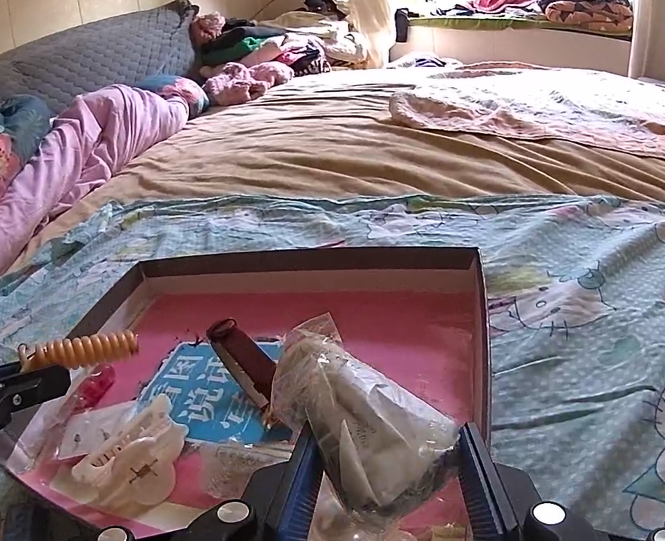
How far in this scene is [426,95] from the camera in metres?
0.743

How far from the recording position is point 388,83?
3.829ft

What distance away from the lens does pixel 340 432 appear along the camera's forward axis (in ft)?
0.348

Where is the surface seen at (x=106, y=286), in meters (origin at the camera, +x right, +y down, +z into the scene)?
(-0.254, 0.009, 0.413)

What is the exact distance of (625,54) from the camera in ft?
5.951

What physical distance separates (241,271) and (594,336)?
26.8cm

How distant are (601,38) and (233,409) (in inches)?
109.98

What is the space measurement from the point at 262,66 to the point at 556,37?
1789mm

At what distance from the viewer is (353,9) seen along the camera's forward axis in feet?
7.161

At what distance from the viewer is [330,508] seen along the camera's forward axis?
138 mm

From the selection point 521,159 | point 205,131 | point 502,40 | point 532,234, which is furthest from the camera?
point 502,40

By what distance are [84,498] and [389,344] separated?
22.1 cm

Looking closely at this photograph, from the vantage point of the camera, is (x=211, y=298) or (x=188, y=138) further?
(x=188, y=138)

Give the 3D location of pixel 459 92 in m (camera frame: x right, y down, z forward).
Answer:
(0.287, -0.436, 0.899)

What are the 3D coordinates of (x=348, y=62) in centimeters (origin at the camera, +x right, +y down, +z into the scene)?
(5.4, -119.6, 216.5)

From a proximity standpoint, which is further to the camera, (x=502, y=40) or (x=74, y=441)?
(x=502, y=40)

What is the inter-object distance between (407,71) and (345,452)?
1.513 meters

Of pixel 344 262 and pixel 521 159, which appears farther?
pixel 521 159

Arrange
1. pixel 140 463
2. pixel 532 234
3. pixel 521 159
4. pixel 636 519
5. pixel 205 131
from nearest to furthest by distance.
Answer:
pixel 636 519
pixel 140 463
pixel 532 234
pixel 521 159
pixel 205 131

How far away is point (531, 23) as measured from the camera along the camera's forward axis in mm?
2057

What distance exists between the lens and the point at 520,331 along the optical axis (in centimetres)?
23.9

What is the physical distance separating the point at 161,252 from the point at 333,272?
24.5 cm

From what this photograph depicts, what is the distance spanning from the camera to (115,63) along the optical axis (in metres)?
1.515
